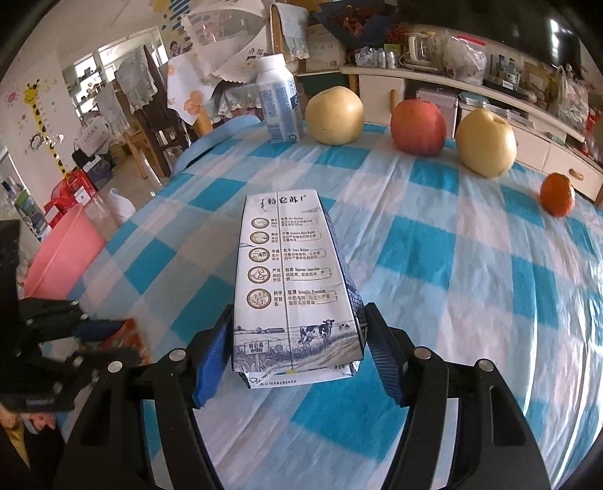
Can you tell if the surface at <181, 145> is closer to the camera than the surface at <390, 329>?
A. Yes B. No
B
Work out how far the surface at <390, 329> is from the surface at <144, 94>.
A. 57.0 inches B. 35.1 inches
A
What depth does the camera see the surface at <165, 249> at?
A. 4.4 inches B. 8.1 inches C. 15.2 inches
B
